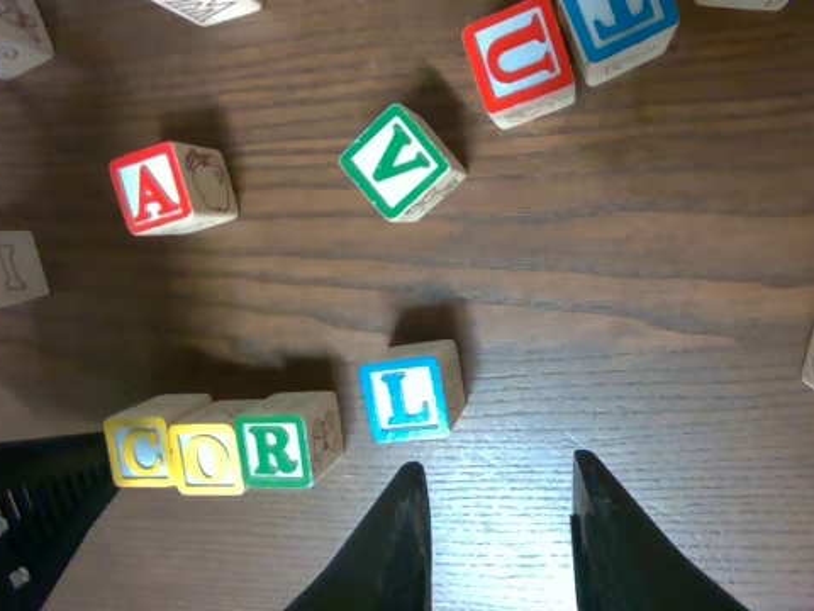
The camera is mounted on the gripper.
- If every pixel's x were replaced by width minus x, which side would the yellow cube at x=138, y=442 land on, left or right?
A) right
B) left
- A)
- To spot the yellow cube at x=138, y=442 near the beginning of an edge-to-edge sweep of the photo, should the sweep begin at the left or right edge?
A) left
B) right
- A)
